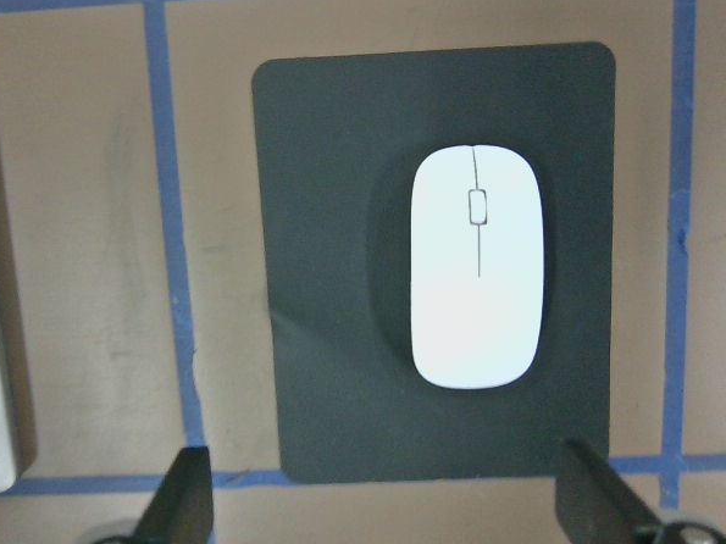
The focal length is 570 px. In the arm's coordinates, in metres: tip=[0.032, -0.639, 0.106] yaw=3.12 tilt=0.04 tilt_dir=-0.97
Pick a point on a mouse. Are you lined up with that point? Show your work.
Mouse: pixel (477, 226)
Where the gripper would land: (369, 350)
Offset right in the image ≈ 0.047 m
Offset up in the image ≈ 0.060 m
Image right, in the arm's axes = (cos(yaw), sin(yaw)) = (cos(3.12), sin(3.12)) = (-1.000, 0.022)
Image up, in the arm's axes = (-sin(yaw), cos(yaw)) = (-0.022, -1.000)
Move = offset right × image right + offset up × image up = 0.047 × (-1.000, 0.022) + 0.060 × (-0.022, -1.000) = (-0.048, -0.059) m
New position = tip + move = (0.032, -0.639) + (-0.048, -0.059) = (-0.016, -0.698) m
Length of the move = √((-0.048)² + (-0.059)²) = 0.076 m
Lined up (within 0.02 m)? 0.076 ≥ 0.02, so no
